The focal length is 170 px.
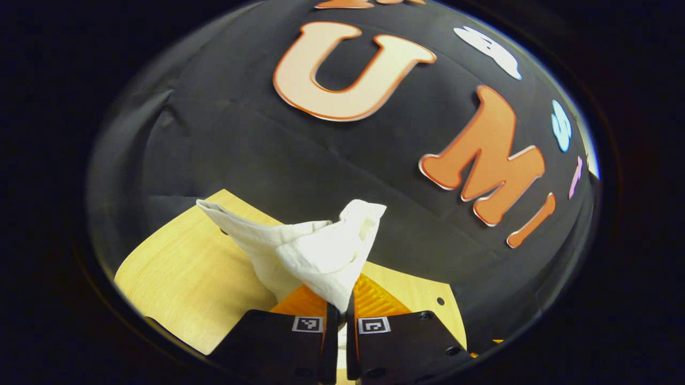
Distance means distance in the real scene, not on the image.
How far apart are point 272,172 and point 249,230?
354mm

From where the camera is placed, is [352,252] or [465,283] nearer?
[352,252]

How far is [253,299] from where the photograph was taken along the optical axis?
0.281 m

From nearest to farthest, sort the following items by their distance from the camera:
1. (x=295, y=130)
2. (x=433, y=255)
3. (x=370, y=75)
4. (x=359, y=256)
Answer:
(x=359, y=256), (x=370, y=75), (x=295, y=130), (x=433, y=255)

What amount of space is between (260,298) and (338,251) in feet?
1.072

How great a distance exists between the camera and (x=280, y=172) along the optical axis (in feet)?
1.469

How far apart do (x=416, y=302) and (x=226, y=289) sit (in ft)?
1.935

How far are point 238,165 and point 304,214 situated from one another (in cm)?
27.0

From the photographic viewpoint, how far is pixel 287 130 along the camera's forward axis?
38.2 cm

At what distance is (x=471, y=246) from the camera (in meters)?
0.476

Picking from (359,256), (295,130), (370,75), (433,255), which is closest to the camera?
(359,256)

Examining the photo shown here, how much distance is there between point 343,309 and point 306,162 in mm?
392

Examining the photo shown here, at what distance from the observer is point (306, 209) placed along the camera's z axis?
50.1 cm

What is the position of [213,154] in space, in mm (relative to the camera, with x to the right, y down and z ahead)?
(-412, -152, 424)

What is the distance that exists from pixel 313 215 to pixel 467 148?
1.545 ft

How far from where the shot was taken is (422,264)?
552mm

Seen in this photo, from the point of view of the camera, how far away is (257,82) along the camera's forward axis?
311 mm

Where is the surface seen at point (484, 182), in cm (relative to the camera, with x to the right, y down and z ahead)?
(37.9, -4.0, 33.9)

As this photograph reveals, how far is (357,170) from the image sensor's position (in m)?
0.406

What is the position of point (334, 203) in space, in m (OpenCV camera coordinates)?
(-0.020, 0.026, 0.471)

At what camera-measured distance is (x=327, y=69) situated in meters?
0.284

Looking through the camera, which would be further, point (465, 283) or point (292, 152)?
point (465, 283)
